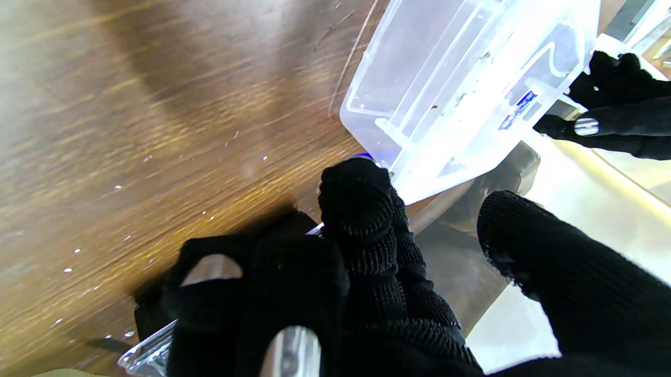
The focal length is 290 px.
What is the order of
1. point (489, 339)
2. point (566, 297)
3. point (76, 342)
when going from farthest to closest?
point (489, 339) > point (76, 342) > point (566, 297)

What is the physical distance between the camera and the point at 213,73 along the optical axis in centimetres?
11.5

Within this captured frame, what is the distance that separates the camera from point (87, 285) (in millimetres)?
145

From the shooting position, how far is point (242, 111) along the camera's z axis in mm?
137

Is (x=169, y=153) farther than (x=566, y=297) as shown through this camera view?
Yes

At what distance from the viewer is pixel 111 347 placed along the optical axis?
0.196m

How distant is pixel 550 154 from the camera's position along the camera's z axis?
75.5 centimetres

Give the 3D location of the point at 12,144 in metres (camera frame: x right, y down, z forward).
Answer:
(-0.103, -0.013, 0.087)

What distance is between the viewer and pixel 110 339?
0.189m

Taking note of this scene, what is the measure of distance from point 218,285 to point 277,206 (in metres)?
0.163

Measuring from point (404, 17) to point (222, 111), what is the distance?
106 millimetres

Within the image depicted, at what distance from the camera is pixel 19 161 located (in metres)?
0.092

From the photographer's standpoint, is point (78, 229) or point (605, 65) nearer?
point (78, 229)

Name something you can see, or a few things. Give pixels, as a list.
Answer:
- clear box (461, 79)

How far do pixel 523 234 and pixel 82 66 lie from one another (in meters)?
0.136

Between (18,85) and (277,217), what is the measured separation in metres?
0.162

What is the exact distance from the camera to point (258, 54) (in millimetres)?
123

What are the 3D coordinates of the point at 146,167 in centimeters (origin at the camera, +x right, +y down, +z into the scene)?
(-8.5, -0.8, 12.4)
